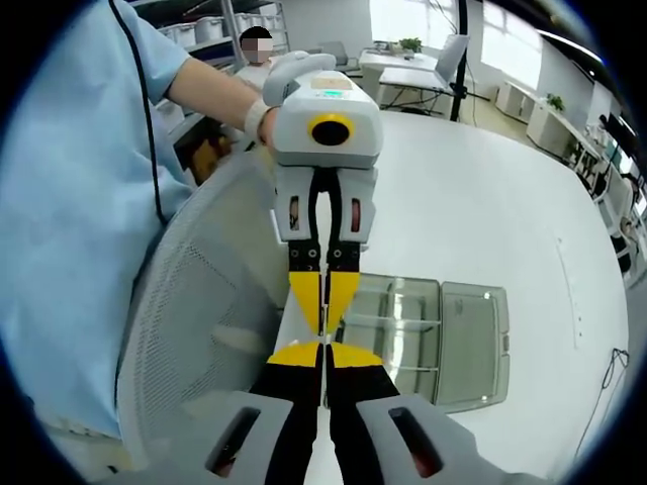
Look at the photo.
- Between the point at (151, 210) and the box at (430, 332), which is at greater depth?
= box at (430, 332)
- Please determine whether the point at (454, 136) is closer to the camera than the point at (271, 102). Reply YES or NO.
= NO
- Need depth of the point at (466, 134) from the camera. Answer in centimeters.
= 50.3
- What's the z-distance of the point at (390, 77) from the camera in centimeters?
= 58.3
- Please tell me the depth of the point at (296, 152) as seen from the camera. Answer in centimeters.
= 13.5
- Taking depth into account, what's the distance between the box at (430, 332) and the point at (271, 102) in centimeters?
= 28.3
